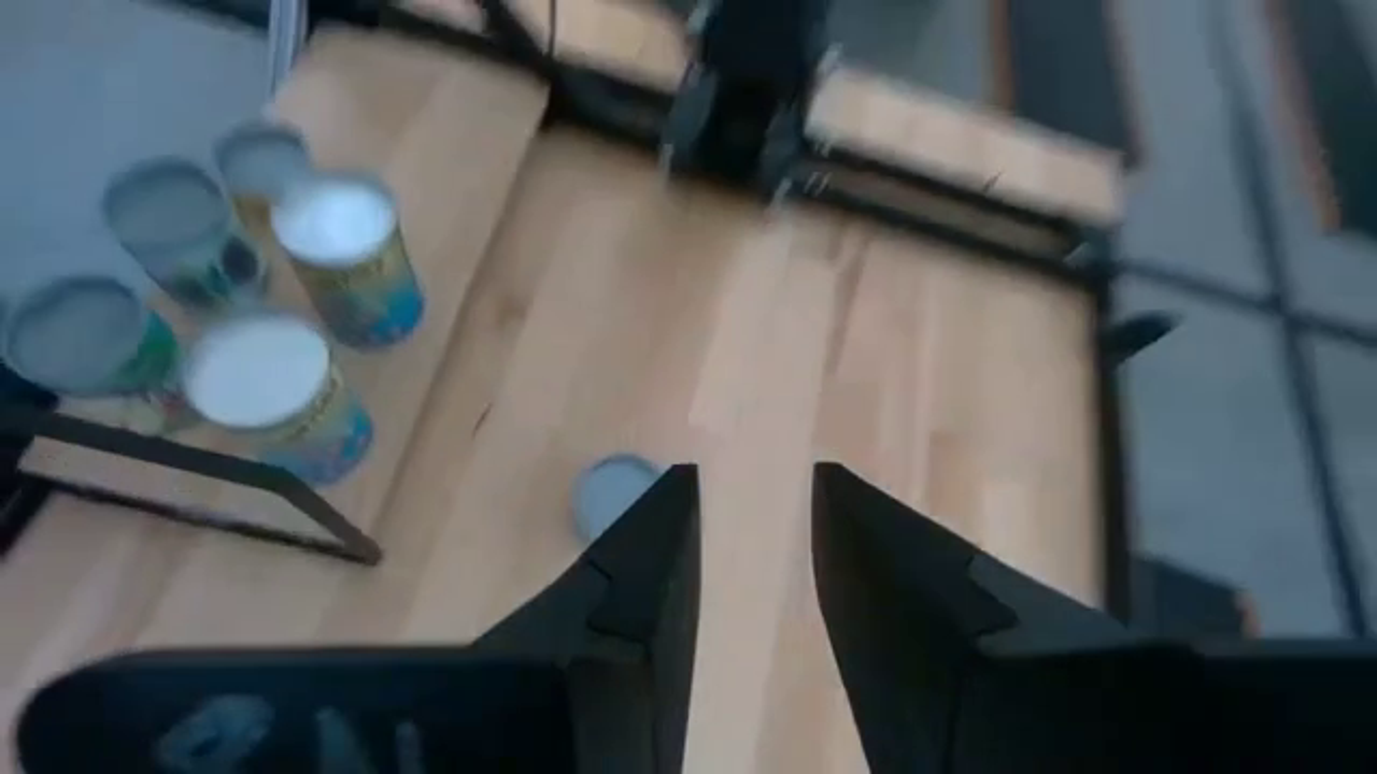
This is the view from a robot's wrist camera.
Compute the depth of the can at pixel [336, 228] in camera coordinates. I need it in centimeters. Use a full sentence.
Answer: The range from the camera to the can at pixel [336, 228] is 39.3cm.
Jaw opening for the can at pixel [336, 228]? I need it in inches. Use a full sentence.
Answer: To fit around the can at pixel [336, 228], the fingers should spread 2.4in.
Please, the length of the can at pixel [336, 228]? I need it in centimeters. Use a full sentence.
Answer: At its longest, the can at pixel [336, 228] measures roughly 11.2cm.
